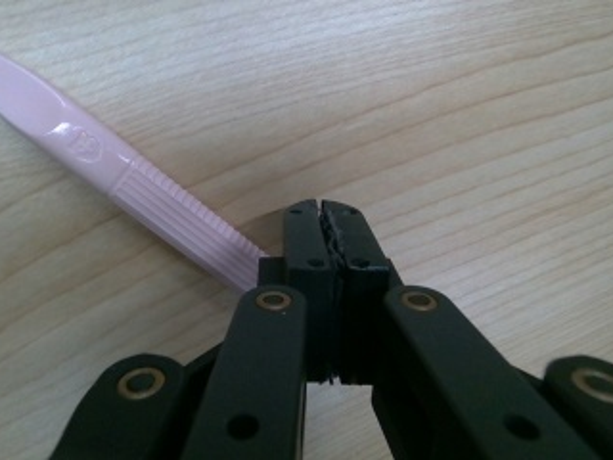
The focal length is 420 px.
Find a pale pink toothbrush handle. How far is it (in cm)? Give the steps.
Pixel: (92, 160)
Endpoints: (54, 154), (85, 113)
Apparent size = √((85 − 54)² + (154 − 113)²) = 51 px
True size ≈ 1.1 cm
Distance = focal length × true size ÷ apparent size = 420 × 1.1 ÷ 51 = 9.1 cm
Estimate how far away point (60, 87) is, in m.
0.092
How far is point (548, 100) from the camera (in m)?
0.125
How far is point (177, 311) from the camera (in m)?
0.108
